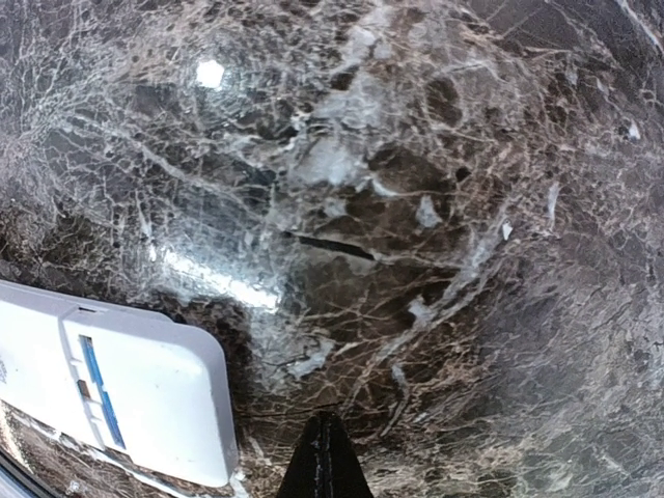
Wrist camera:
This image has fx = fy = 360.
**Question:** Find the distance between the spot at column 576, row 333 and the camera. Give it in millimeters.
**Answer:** 77 mm

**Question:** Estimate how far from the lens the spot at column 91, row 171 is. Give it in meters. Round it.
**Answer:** 0.08 m

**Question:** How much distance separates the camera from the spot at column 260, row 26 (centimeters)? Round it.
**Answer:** 7 cm

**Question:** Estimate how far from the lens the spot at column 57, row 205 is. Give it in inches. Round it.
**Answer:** 4 in

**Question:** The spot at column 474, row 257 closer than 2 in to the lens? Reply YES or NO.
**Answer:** NO

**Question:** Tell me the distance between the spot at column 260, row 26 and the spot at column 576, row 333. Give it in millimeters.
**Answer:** 110 mm

